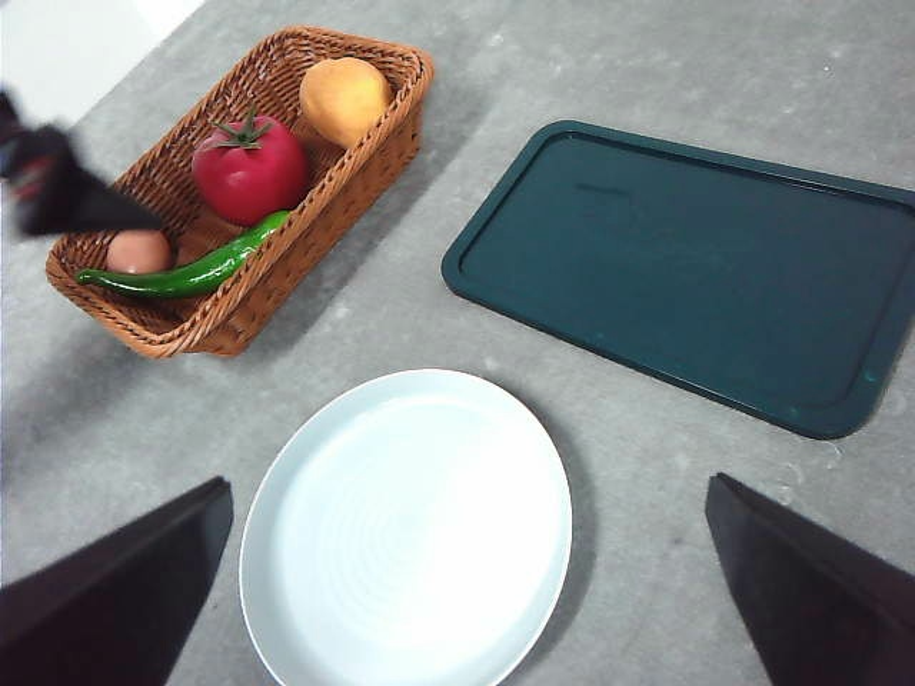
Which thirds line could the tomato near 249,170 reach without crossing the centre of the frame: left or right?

Left

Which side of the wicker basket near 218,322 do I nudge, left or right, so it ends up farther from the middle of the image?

Right

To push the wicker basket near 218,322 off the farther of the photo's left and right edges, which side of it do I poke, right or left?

Left

